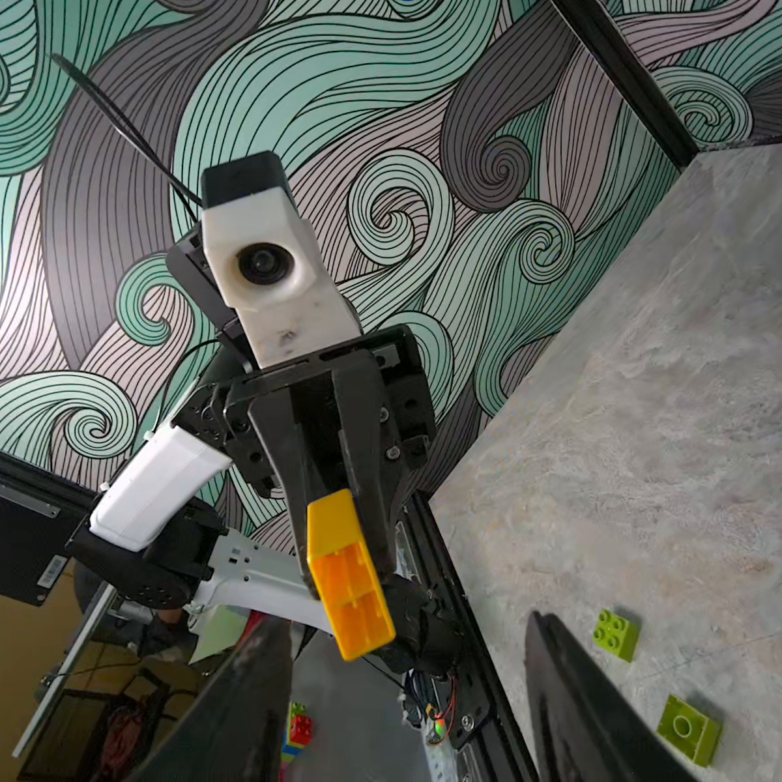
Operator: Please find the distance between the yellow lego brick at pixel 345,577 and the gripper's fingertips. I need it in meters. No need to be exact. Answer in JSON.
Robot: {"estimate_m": 0.04}
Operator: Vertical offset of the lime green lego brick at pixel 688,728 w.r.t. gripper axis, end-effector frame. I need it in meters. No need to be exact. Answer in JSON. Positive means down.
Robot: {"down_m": 0.29}
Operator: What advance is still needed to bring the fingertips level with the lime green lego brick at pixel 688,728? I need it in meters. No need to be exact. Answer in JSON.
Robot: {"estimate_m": 0.13}
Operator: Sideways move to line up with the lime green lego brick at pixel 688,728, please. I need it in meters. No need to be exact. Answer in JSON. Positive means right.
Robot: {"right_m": 0.22}
